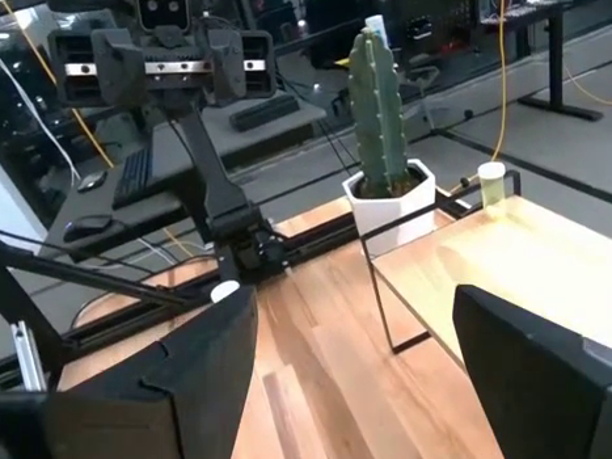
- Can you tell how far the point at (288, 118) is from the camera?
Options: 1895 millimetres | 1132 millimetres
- 1132 millimetres
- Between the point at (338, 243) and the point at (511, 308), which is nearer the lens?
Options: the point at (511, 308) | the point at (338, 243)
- the point at (511, 308)
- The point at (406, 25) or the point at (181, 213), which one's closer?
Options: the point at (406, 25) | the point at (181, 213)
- the point at (181, 213)
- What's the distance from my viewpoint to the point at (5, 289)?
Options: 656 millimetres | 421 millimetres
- 656 millimetres
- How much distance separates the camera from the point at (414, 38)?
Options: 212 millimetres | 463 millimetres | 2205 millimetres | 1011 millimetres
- 2205 millimetres
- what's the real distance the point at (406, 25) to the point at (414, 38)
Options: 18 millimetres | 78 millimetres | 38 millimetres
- 78 millimetres
